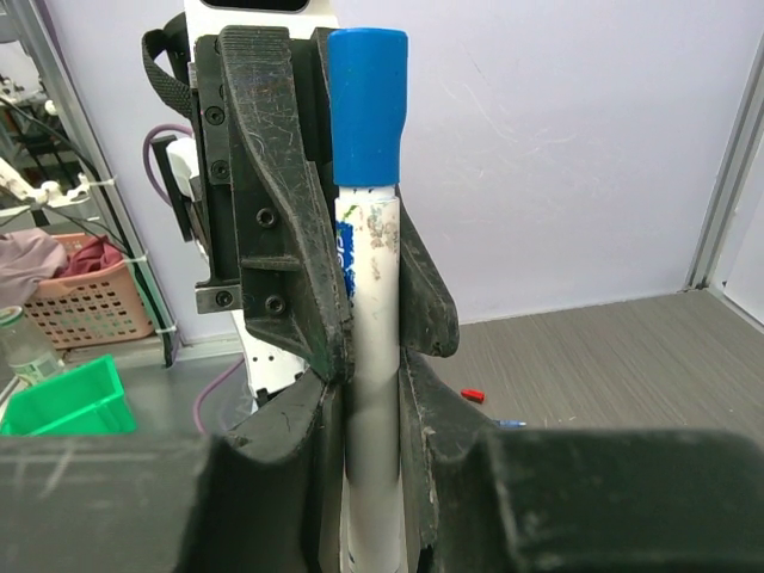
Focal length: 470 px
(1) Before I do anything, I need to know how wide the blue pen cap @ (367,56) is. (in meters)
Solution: 0.016 m
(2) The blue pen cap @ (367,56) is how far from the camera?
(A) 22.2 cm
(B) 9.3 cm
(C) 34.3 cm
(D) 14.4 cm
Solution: B
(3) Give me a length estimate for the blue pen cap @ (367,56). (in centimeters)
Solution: 3.0 cm
